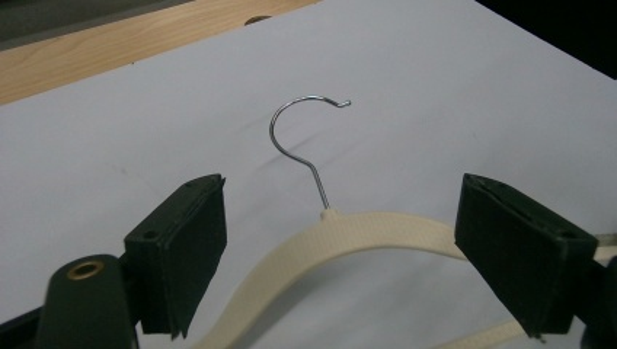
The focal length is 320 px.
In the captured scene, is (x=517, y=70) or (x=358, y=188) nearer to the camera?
(x=358, y=188)

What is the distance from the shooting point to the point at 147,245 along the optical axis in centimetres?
6.4

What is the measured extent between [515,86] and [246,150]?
27.0cm

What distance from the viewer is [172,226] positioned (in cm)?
7.0

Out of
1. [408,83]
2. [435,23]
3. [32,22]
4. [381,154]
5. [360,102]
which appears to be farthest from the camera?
[32,22]

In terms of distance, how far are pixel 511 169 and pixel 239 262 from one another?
0.214 meters

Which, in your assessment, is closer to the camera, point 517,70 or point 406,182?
point 406,182

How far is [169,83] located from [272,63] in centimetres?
8.8

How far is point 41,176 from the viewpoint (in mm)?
190

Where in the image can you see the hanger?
(364, 233)

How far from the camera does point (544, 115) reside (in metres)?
0.287

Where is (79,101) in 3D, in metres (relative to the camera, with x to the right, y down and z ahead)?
(-0.166, -0.053, 0.226)

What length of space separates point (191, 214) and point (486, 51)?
14.45 inches

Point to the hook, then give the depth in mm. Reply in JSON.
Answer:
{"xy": [271, 128], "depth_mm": 233}

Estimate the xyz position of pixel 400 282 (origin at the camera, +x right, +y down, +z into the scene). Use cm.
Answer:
(5.3, 6.3, 18.2)

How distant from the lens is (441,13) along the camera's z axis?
36.8 cm

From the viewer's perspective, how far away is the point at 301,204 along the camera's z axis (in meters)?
0.203

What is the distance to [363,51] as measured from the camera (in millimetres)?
305

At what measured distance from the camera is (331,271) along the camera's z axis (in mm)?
180
